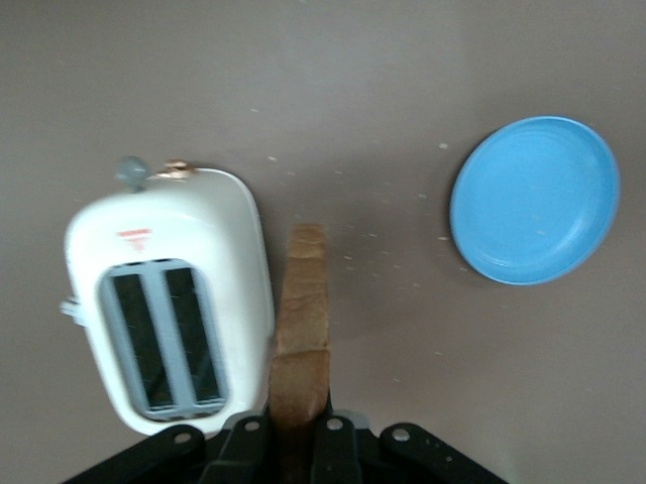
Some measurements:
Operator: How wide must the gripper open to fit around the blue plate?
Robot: 20.0 cm
